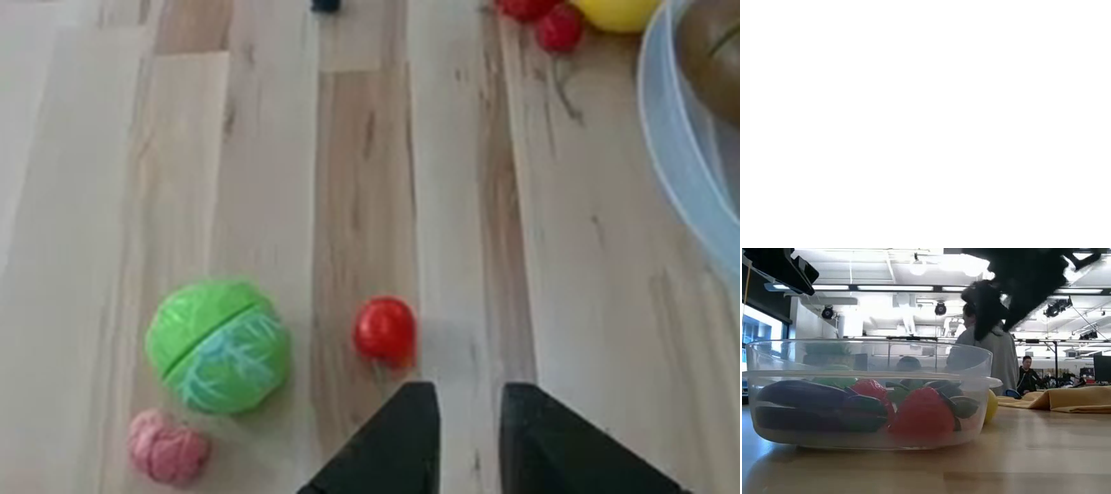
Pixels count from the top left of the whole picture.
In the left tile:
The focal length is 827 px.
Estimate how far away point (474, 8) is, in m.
0.39
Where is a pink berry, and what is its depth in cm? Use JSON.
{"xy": [168, 449], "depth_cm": 28.7}
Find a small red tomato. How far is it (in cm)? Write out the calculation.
Location: (385, 329)
Endpoints: (383, 296), (383, 365)
Span in the image = 365 − 296 = 69 px
Actual span ≈ 2.5 cm
Depth = focal length × actual span ÷ span in the image = 827 × 2.5 ÷ 69 = 30.0 cm
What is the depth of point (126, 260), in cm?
34.0
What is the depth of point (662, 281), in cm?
31.9
